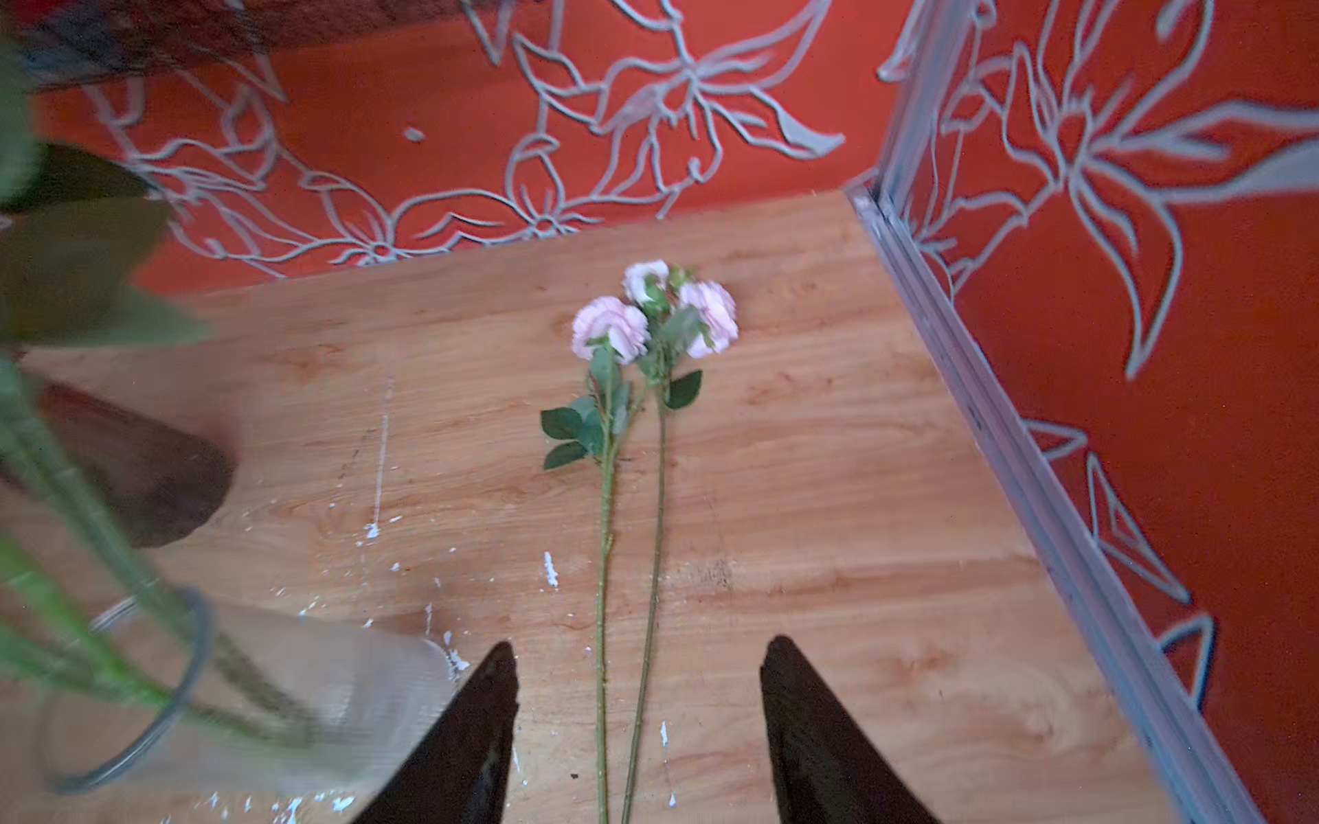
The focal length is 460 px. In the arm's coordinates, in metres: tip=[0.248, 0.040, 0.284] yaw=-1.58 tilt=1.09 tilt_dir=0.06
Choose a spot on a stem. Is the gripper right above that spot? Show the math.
Stem: pixel (629, 787)
Where the gripper would land: (694, 721)
Error right in the picture ≈ -0.045 m
Error up in the picture ≈ -0.034 m
Picture right, in the arm's axes = (cos(yaw), sin(yaw)) = (cos(-1.58), sin(-1.58)) = (-0.009, -1.000)
Picture up, in the arm's axes = (-sin(yaw), cos(yaw)) = (1.000, -0.009)
Move = error right × picture right + error up × picture up = -0.045 × (-0.009, -1.000) + (-0.034) × (1.000, -0.009) = (-0.034, 0.045) m
New position = tip + move = (0.248, 0.040) + (-0.034, 0.045) = (0.214, 0.085) m
Distance to move = √((-0.034)² + 0.045²) = 0.056 m
Lined up (within 0.02 m)? 0.056 ≥ 0.02, so no
